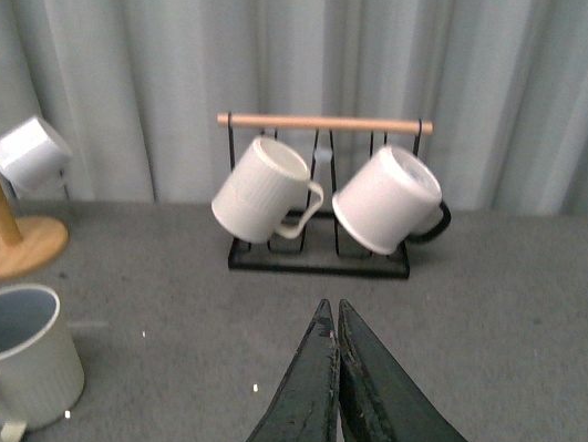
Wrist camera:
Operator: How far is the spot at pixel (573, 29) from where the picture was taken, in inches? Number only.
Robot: 22.2
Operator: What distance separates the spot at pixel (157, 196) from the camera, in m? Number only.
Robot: 0.704
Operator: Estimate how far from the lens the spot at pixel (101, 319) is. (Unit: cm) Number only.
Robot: 47.8
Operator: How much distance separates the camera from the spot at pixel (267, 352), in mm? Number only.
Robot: 444
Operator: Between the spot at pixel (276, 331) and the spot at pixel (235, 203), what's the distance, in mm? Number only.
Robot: 145
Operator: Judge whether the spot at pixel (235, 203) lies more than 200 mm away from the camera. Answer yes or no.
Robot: Yes
